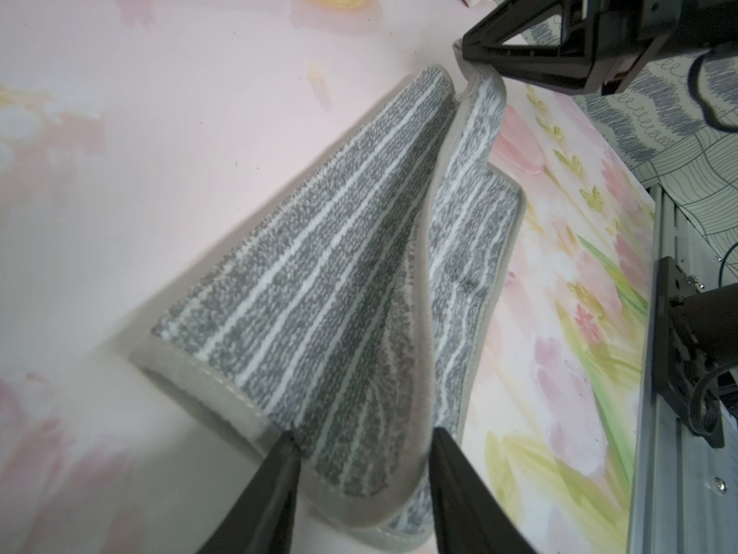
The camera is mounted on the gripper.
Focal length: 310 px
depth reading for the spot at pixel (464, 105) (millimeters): 194
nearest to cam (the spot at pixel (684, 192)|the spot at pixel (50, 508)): spot at pixel (50, 508)
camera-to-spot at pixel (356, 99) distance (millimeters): 206
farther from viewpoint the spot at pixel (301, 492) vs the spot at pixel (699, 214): spot at pixel (699, 214)
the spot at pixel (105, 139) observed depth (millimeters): 121
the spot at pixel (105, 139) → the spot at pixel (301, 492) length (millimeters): 145
